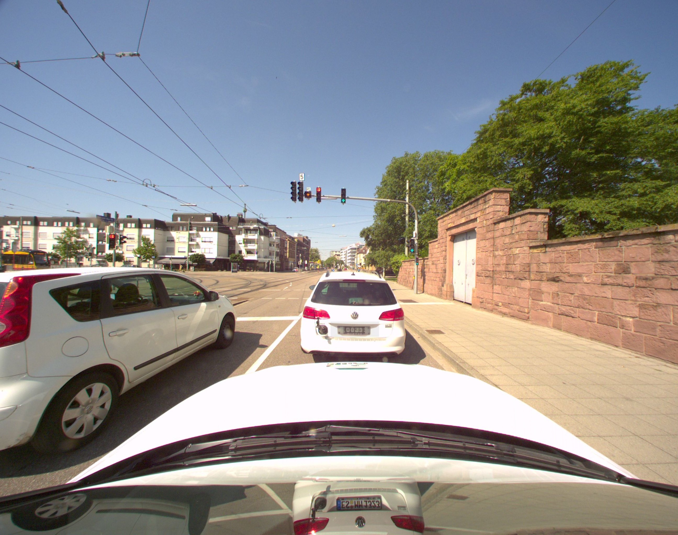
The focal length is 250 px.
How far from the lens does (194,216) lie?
68.3 m

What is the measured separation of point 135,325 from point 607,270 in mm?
7191

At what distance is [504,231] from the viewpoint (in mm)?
7397

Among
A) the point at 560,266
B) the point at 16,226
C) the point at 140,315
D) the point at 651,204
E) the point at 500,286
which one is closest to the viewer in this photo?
the point at 140,315

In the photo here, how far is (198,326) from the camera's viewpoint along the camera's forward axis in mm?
3875

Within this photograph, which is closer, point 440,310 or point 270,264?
point 440,310

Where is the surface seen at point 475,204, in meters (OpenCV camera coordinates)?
(4.68, -2.17, 9.05)

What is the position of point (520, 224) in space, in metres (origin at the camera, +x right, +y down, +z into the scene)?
(4.67, -1.09, 6.69)

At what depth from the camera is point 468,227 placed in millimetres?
9720

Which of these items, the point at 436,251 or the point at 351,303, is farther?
the point at 436,251

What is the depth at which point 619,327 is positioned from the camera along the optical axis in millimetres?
4301

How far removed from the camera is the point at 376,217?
29218 millimetres

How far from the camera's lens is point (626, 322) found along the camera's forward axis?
4.20m

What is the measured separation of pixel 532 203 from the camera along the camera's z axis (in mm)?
12094

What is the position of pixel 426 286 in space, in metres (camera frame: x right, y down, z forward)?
(4.78, 1.20, 14.73)

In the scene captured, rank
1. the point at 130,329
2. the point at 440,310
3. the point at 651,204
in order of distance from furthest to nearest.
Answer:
the point at 651,204 > the point at 440,310 > the point at 130,329

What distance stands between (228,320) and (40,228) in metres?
92.2

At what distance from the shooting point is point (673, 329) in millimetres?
3578

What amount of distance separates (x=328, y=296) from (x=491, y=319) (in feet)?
17.1

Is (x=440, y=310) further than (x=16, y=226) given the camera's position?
No

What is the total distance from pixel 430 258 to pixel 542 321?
802 cm

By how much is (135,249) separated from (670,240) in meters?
68.6

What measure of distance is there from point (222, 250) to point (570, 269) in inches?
2884
